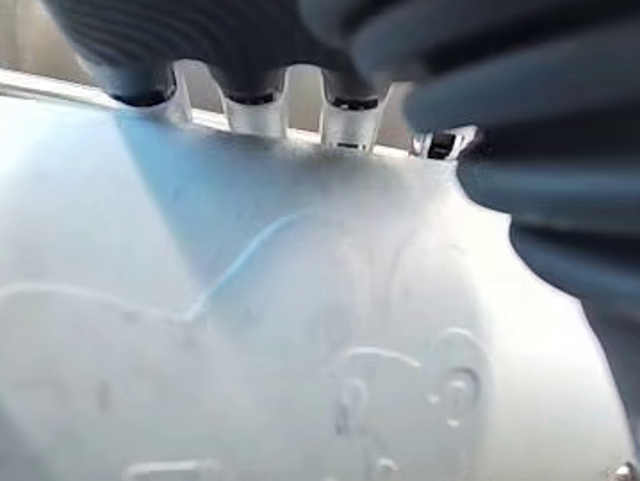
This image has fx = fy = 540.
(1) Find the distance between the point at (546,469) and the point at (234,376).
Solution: 2.3 inches.
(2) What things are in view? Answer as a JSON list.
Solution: ["dark ribbed gripper parts", "pale surface with raised lines"]
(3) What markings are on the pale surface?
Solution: Raised curved lines and shapes
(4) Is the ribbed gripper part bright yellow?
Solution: No, it's dark, nearly black.
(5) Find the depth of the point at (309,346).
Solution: 3.4 inches.
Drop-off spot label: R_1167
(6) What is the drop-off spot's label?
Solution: R_1167
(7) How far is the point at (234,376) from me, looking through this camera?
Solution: 3.2 inches.
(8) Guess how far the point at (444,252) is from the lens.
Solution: 3.6 inches.
